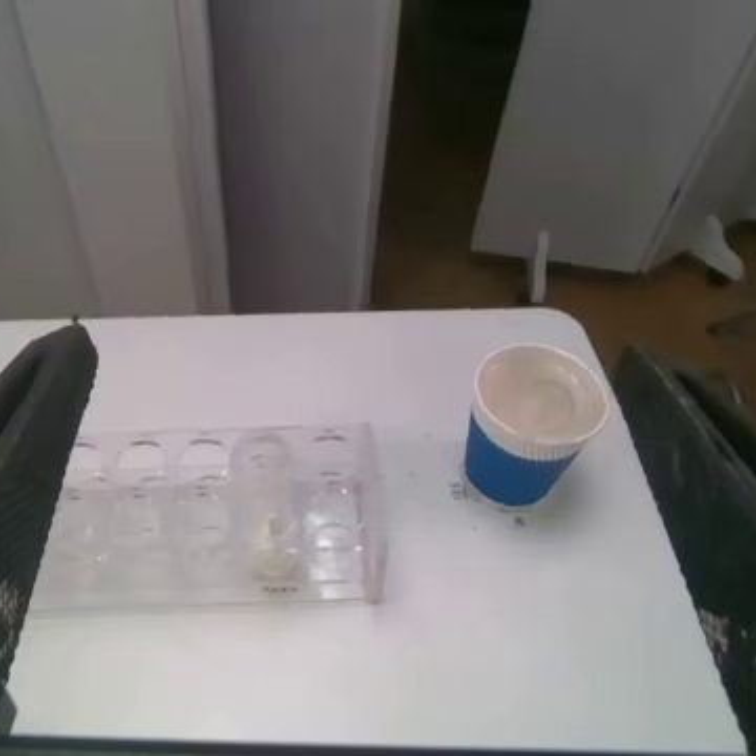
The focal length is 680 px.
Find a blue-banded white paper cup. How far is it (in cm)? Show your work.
Location: (542, 406)
Opposite edges: (468, 482), (572, 358)
Span in the image = √((572 − 468)² + (482 − 358)²) = 162 px
True span ≈ 10.1 cm
Distance from the camera = focal length × true span / span in the image = 680 × 10.1 / 162 = 42.4 cm
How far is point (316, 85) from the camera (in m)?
1.042
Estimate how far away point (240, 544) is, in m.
0.381
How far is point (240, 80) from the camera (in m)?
1.111
